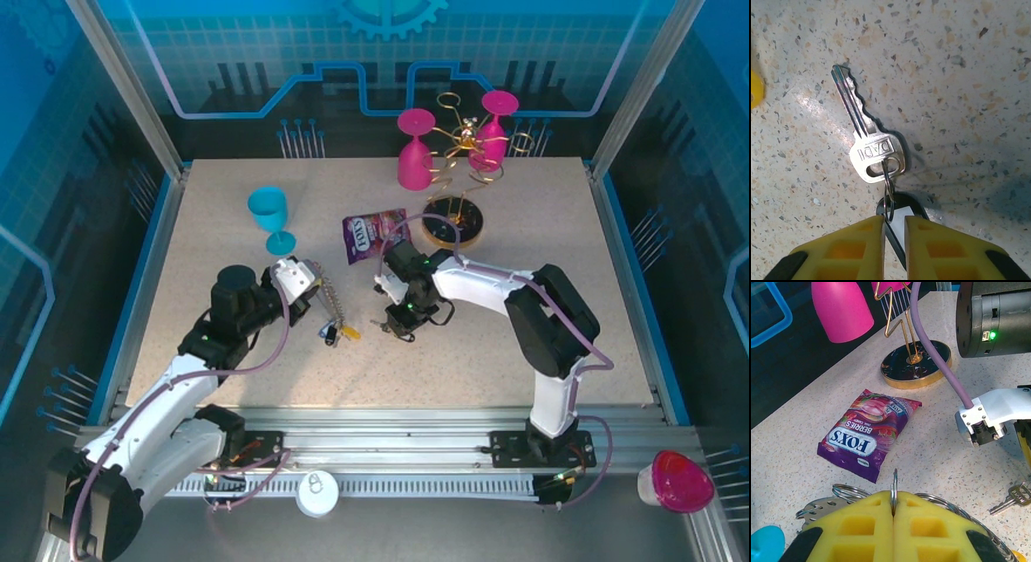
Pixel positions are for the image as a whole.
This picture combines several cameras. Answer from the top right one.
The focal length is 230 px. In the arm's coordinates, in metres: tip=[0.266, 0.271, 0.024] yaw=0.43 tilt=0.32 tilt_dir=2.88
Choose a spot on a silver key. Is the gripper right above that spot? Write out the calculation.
Silver key: pixel (867, 143)
Spot straight below the gripper: (900, 212)
Offset right in the picture ≈ -0.015 m
Offset up in the picture ≈ 0.031 m
Picture right, in the arm's axes = (cos(yaw), sin(yaw)) = (cos(0.43), sin(0.43)) = (0.909, 0.417)
Picture up, in the arm's axes = (-sin(yaw), cos(yaw)) = (-0.417, 0.909)
Move = offset right × picture right + offset up × picture up = -0.015 × (0.909, 0.417) + 0.031 × (-0.417, 0.909) = (-0.027, 0.022) m
Goal = tip + move = (0.266, 0.271) + (-0.027, 0.022) = (0.239, 0.293) m
Length of the move = √((-0.027)² + 0.022²) = 0.035 m
Lined up (within 0.02 m)? 0.035 ≥ 0.02, so no
